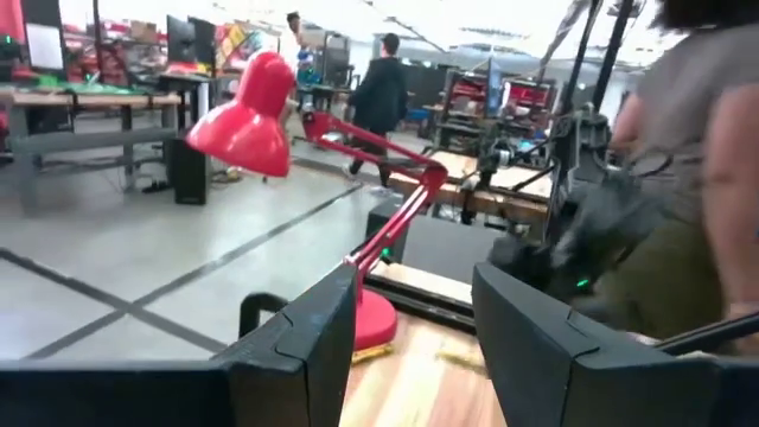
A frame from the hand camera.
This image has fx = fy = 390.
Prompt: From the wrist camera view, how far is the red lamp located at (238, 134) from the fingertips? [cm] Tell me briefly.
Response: Approximately 38.1cm.

